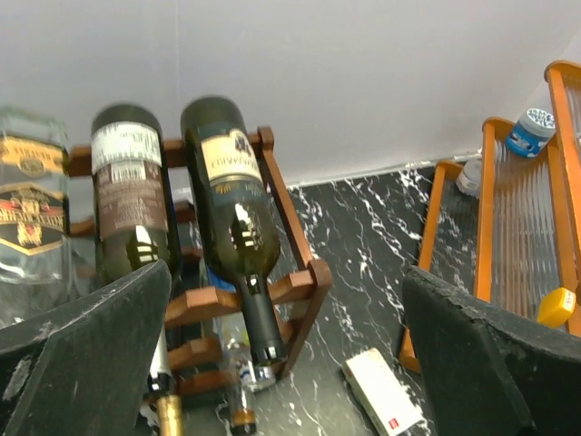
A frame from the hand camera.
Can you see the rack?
Yes
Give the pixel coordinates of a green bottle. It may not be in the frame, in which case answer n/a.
[233, 209]
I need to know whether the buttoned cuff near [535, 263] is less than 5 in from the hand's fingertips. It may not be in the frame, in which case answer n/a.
n/a
